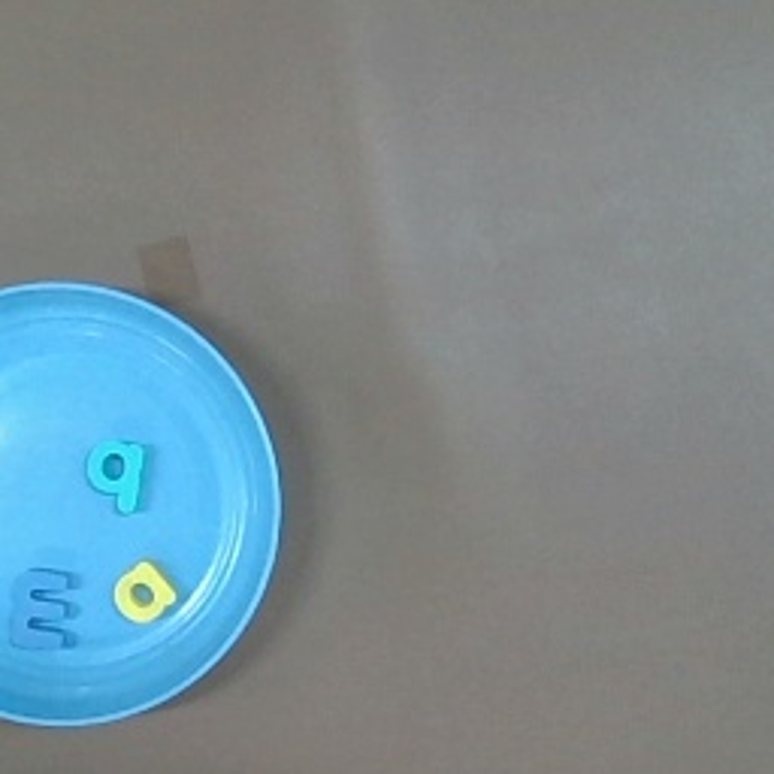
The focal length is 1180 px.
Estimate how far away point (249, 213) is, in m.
0.539
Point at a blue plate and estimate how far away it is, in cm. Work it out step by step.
Pixel: (61, 476)
Opposite edges: (60, 285), (60, 724)
Apparent size = 724 - 285 = 439 px
Physical size ≈ 19.8 cm
Distance from the camera = focal length · physical size / apparent size = 1180 · 19.8 / 439 = 53.2 cm
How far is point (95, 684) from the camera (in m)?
0.538
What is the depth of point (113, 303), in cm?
52.2
